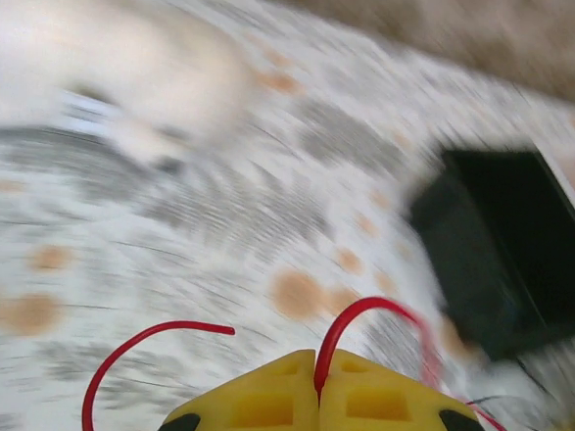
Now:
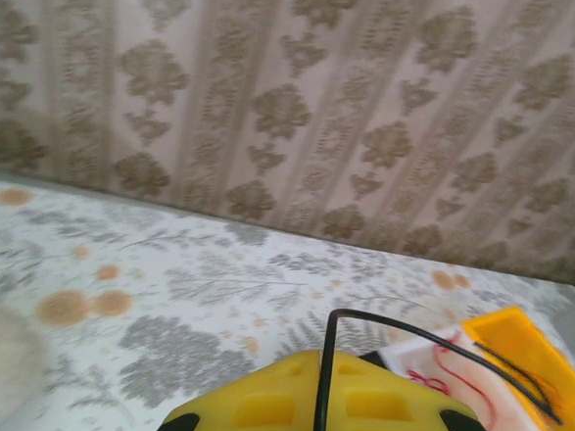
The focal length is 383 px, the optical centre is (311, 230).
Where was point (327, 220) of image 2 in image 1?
[472, 50]
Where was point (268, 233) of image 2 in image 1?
[413, 55]
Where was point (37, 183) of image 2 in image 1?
out of view
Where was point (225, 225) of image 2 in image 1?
[373, 41]
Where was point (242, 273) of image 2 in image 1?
[390, 83]
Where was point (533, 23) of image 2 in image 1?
out of view
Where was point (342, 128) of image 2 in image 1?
out of view
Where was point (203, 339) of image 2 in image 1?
[360, 126]
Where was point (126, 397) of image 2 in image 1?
[304, 153]
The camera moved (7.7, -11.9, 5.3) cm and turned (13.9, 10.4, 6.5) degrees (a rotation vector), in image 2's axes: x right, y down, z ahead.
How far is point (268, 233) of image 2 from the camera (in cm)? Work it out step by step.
Match in image 1: (413, 55)
Lens distortion: small
Corrected for the turn = (413, 55) rotated by (-13.9, -10.4, -6.5) degrees = (323, 155)
Disparity in y = 155 − 233 = -78 px
Pixels from centre = 155 − 230 = -75 px
Depth = (focal length × move down − pixels from centre × move ahead) ÷ disparity = (383 × (-11.9) − (-75) × 5.3) ÷ (-78) = (-4557.7 − (-397.5)) ÷ (-78) = -4160.2 ÷ (-78) = 53.3 cm
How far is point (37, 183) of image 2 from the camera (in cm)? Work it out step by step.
Match in image 1: out of view, so can't triangulate
Depth by eye ≈ 44.9 cm
